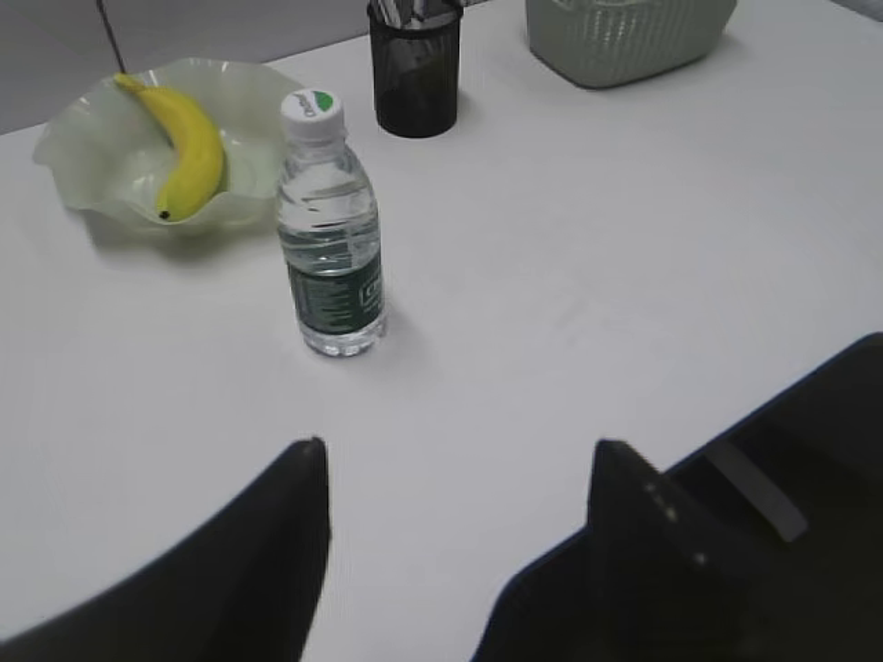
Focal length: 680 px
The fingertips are 24.2 cm off the table.
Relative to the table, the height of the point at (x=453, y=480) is 0.0 cm.
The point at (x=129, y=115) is 3.2 cm above the table.
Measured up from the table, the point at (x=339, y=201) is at 12.3 cm.
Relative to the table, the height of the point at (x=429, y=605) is 0.0 cm.
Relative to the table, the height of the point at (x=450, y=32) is 8.9 cm.
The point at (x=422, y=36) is 9.3 cm above the table.
